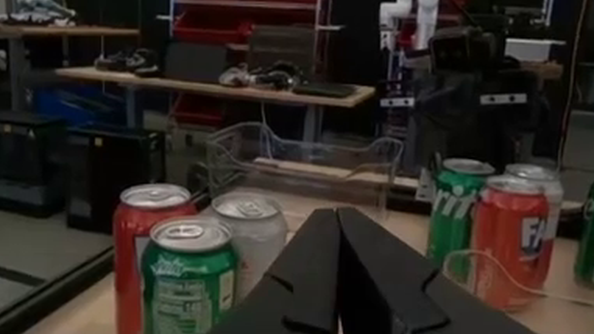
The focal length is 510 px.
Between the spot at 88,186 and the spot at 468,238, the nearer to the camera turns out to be the spot at 468,238.
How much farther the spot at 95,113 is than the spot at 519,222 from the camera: 3.06 metres.
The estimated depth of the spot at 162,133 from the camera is 2.80 metres.
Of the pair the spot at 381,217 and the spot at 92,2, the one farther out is the spot at 92,2.
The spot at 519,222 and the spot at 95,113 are 3.50 metres apart.
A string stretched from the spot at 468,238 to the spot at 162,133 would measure 2.46 metres.
